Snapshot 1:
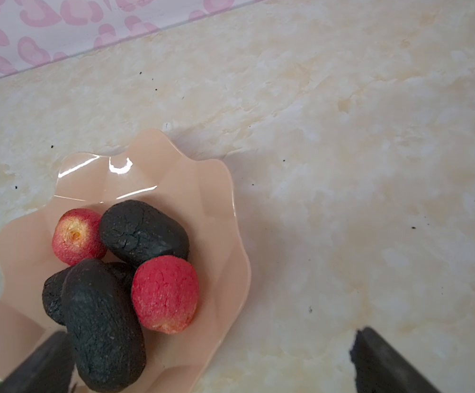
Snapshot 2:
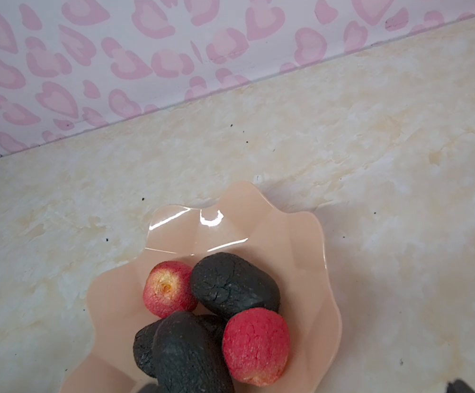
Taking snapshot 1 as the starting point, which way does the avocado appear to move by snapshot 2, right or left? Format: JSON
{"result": "right"}

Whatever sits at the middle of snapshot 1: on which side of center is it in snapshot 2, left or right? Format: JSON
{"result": "right"}

